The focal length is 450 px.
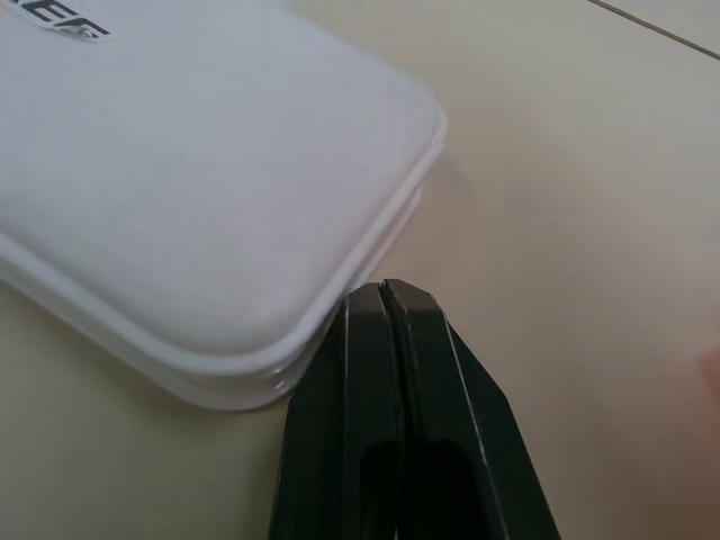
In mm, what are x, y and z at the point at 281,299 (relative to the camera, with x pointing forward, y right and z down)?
(71, -11, 5)

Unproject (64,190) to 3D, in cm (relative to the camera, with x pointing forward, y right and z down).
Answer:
(7.5, -4.9, -1.3)

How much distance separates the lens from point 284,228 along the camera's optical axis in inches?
3.19

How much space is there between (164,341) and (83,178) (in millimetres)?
33

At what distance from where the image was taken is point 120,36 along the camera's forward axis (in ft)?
0.333

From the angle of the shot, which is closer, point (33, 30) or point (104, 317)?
point (104, 317)

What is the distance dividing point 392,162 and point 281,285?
4.2 cm

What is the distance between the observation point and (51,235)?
7.0 cm

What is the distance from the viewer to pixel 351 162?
3.78 inches

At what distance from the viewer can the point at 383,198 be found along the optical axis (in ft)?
0.308

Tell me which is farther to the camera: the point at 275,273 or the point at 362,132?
the point at 362,132

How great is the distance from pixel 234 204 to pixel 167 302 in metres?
0.024

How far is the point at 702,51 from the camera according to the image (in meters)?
0.214

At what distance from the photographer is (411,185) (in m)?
0.100

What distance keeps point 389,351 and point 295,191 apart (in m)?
0.039

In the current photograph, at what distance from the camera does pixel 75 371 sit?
83 mm

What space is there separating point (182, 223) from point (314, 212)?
0.95 inches

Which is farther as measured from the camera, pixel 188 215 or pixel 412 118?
pixel 412 118

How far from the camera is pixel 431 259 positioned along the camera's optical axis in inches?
4.41

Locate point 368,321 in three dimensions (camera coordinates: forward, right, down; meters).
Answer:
(0.072, 0.002, 0.008)
